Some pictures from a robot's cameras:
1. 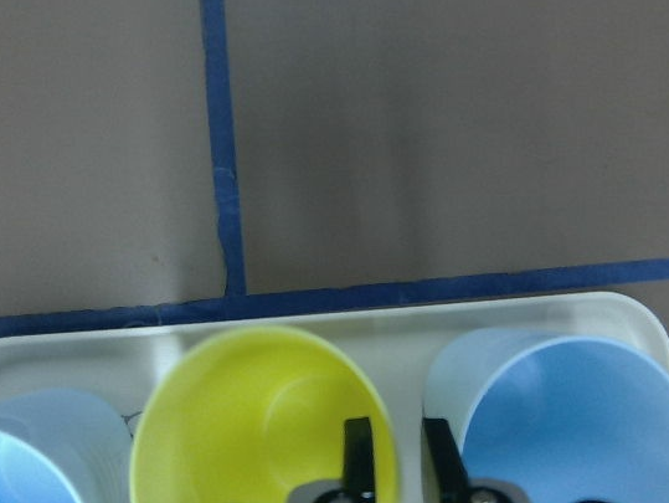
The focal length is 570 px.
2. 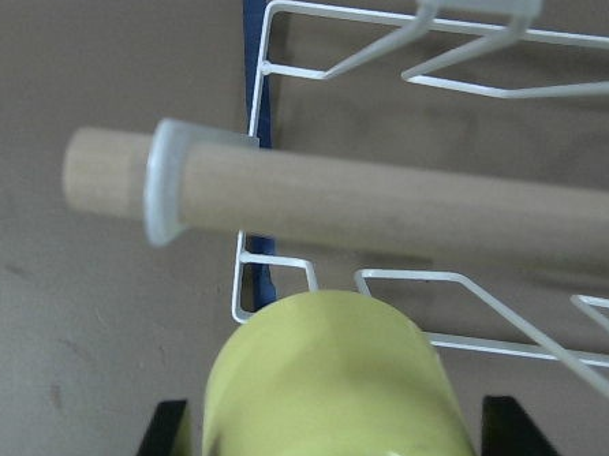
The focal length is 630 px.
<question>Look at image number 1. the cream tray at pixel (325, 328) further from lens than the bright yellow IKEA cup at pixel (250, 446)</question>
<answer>yes</answer>
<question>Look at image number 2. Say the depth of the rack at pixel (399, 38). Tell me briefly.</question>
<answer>Depth: 25.8 centimetres.</answer>
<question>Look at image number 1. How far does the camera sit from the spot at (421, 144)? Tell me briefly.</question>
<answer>Maybe 24.7 centimetres.</answer>
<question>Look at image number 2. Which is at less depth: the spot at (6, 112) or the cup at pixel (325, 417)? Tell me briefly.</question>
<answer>The cup at pixel (325, 417), I think.</answer>
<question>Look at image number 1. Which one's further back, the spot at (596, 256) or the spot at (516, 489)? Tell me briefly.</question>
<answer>The spot at (596, 256) is the farther one.</answer>
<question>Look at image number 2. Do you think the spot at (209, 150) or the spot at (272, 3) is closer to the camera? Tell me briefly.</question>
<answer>The spot at (209, 150) is the nearer one.</answer>
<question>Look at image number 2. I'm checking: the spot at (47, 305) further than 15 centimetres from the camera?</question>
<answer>yes</answer>
